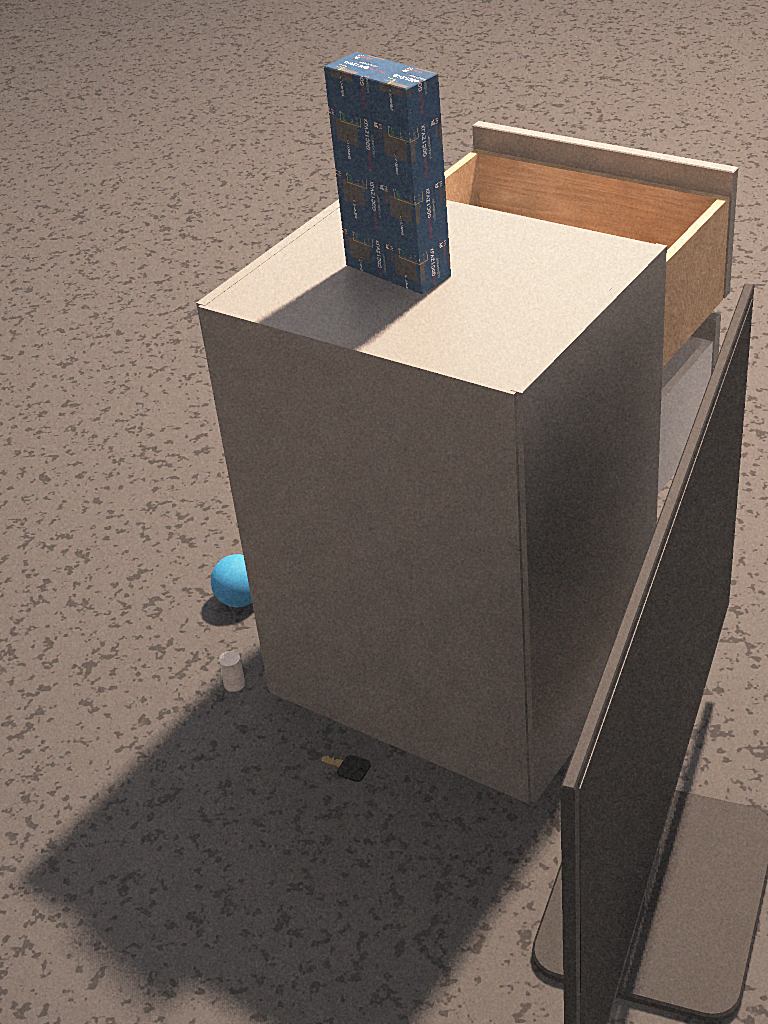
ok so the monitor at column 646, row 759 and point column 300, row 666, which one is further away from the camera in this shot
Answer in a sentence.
It's point column 300, row 666.
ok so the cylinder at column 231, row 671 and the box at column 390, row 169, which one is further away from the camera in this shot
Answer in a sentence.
It's the cylinder.
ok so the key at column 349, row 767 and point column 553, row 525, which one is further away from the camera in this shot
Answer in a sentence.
It's the key at column 349, row 767.
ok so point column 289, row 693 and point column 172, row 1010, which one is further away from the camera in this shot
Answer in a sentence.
It's point column 289, row 693.
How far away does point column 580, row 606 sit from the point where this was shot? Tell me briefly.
Around 1.3m.
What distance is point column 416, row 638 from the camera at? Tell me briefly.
Approximately 1.3m.
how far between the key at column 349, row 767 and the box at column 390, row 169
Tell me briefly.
Looks like 0.6m.
